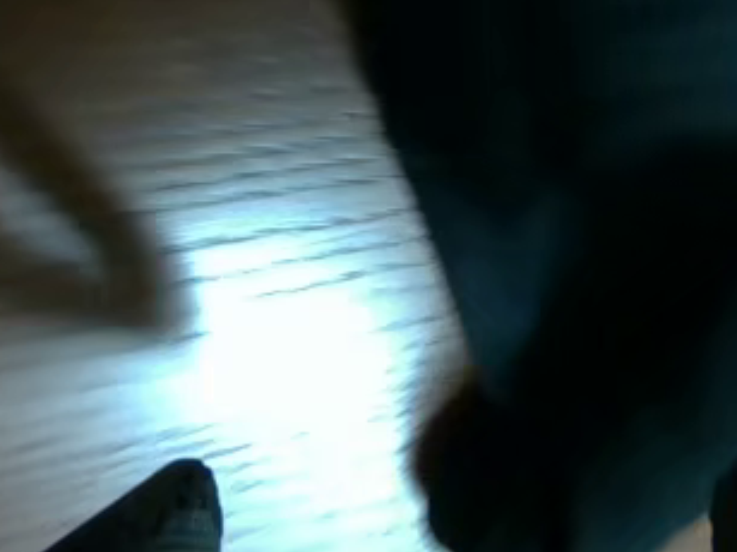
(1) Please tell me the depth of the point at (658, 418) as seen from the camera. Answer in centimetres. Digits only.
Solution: 13.5
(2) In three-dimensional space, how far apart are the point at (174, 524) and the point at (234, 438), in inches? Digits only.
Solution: 1.4
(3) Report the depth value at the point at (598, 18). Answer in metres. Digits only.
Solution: 0.100
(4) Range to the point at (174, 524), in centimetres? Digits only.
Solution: 8.7
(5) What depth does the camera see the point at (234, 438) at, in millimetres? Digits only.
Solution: 123
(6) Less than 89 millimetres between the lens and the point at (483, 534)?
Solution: No
